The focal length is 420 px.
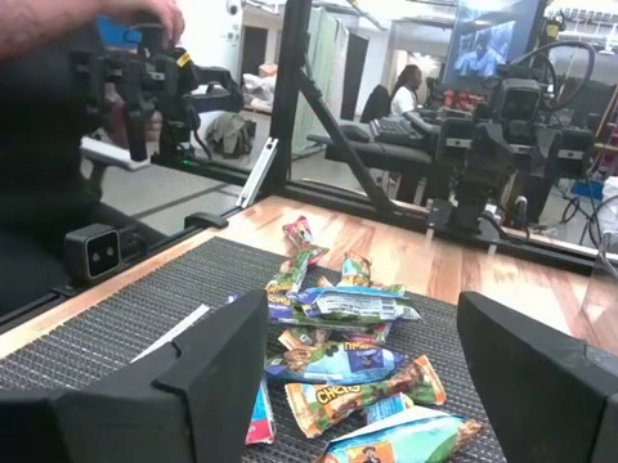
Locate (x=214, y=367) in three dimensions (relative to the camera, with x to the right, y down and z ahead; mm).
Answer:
(-16, 22, 70)

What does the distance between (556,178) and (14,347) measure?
60.5cm

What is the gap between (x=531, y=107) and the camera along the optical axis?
1.730 feet

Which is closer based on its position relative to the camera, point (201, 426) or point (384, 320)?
point (201, 426)

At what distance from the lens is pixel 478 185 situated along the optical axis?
70.2cm

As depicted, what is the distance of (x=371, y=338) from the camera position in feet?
1.257

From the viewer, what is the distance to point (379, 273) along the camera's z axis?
0.574m

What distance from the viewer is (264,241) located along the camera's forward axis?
24.40 inches

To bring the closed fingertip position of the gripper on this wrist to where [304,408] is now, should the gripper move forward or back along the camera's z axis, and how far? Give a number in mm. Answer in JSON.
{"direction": "forward", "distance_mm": 191}

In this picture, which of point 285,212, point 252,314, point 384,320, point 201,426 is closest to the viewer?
point 201,426

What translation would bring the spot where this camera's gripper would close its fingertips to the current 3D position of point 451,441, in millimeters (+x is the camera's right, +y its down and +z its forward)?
(79, 120, 163)

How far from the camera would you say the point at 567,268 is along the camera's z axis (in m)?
0.702

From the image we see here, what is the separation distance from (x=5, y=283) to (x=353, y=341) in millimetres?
368

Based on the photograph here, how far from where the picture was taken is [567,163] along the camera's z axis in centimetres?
52.1

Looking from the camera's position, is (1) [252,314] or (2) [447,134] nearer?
(1) [252,314]

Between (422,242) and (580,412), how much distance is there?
2.212 feet

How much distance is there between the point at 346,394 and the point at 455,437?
0.262ft

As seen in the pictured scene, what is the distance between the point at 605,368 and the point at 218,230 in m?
0.594

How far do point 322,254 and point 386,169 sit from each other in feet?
2.559

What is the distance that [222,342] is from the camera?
76 millimetres

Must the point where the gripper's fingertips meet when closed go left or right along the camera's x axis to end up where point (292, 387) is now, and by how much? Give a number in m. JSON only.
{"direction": "left", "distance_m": 0.027}

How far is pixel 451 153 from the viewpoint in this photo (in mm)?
563

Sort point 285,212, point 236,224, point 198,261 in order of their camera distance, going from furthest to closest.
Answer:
1. point 285,212
2. point 236,224
3. point 198,261

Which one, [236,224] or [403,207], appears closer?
[236,224]

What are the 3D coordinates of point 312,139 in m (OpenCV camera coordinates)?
(0.007, -0.179, 0.820)

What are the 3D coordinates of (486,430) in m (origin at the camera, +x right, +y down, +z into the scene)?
(0.141, 0.158, 0.325)

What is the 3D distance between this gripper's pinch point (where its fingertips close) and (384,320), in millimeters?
290
